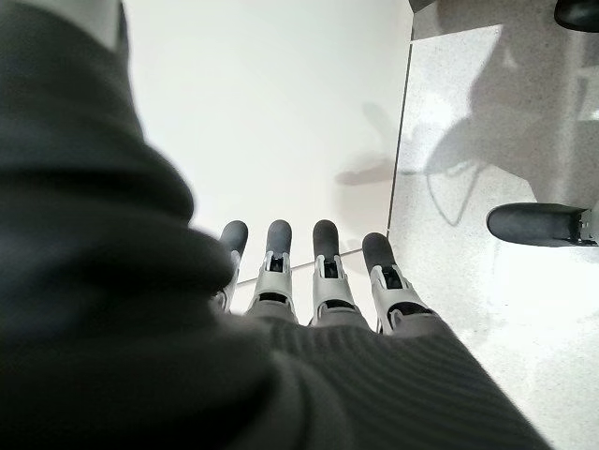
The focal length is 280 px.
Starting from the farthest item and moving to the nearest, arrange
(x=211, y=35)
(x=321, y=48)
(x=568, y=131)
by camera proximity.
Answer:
(x=568, y=131)
(x=321, y=48)
(x=211, y=35)

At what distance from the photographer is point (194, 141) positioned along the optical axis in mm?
167

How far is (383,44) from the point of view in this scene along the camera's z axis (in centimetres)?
36.0

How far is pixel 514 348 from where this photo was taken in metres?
0.436

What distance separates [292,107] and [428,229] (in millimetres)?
389

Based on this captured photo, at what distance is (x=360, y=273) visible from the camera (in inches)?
15.10

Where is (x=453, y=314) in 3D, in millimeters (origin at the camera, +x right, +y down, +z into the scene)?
(312, 153, 485)

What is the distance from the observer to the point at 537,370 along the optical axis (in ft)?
1.375

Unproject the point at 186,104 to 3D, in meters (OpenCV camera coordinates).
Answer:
(-0.051, -0.071, 0.160)

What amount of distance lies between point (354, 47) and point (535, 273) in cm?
42.9

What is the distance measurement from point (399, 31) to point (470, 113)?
0.184 m

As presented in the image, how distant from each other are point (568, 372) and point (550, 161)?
12.43 inches

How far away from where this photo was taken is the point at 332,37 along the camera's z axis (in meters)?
0.269

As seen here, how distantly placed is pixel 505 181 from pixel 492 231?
8.1cm

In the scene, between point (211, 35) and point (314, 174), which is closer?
point (211, 35)

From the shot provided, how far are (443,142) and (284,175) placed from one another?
1.276ft

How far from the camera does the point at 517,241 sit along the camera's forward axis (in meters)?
0.423

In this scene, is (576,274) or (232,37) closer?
(232,37)

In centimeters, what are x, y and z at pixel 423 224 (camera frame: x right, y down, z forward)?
(27.0, -0.5, 50.5)

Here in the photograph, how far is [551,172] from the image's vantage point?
40.5 centimetres

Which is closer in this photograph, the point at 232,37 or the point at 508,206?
the point at 232,37

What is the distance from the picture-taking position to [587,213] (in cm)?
35.5

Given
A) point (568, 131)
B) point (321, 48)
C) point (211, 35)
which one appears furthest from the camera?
point (568, 131)
